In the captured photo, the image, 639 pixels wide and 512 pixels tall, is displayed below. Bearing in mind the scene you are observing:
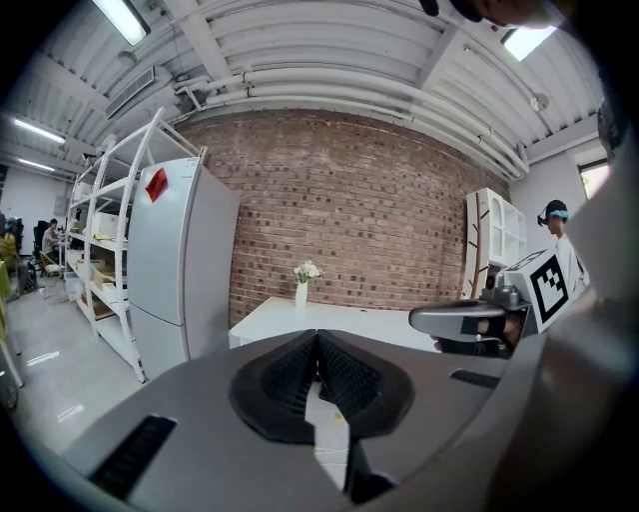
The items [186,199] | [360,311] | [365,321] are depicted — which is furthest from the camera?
[360,311]

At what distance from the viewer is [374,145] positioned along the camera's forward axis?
3.854ft

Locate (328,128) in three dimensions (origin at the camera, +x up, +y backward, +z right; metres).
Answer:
(1.214, -1.170, 0.115)

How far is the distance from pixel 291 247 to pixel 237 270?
507 mm

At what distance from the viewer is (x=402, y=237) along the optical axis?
1187 mm

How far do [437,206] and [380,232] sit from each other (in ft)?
2.278

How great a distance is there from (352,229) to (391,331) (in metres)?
0.787

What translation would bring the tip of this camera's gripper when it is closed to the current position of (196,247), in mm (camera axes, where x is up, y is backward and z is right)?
(106, -589, -668)

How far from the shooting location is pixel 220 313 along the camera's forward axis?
1.003 metres

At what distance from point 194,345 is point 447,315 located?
114.5cm

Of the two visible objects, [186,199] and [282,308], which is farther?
[282,308]

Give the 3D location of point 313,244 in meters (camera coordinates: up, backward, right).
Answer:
(0.099, -1.183, -0.030)

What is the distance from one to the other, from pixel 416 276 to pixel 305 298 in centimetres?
99.0

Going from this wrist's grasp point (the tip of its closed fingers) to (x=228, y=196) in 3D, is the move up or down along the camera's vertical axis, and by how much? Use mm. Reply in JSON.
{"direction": "up", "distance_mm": 477}

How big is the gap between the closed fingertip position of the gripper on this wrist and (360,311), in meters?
1.105

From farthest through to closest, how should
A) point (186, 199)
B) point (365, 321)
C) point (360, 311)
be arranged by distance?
point (360, 311), point (365, 321), point (186, 199)

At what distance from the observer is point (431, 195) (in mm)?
1184

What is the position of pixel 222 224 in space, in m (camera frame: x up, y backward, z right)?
(0.223, -0.922, -0.645)

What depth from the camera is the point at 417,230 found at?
1.187 meters

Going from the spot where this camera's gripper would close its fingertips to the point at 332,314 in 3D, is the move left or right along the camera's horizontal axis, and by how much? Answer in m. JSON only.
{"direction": "right", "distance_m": 0.102}

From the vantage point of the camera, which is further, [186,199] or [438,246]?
[438,246]

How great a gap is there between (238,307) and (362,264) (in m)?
1.125

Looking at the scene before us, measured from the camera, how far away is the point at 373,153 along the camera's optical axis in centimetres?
117.5

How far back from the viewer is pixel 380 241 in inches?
46.68

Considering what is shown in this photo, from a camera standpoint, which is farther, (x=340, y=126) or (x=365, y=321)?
(x=340, y=126)

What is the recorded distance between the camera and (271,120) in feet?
3.834

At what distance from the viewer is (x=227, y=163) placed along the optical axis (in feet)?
3.855
